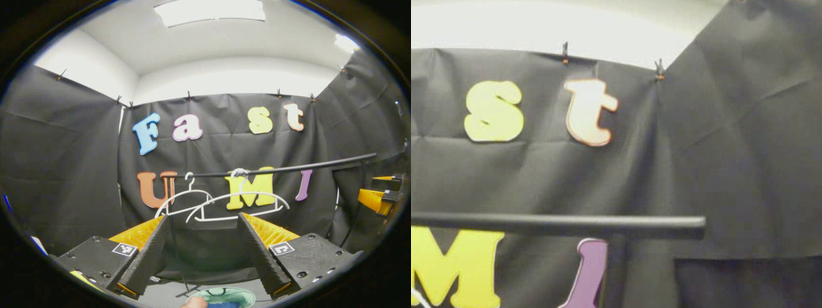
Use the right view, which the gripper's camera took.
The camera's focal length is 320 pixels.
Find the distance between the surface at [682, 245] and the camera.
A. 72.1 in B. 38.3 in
B
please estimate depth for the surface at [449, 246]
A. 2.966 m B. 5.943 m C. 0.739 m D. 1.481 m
C
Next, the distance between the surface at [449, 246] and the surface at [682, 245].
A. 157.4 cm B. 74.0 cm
B
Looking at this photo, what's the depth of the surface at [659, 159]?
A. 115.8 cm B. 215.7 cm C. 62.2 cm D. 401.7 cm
A
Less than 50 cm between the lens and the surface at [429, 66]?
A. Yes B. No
B
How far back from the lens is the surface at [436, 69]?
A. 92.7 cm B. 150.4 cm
A
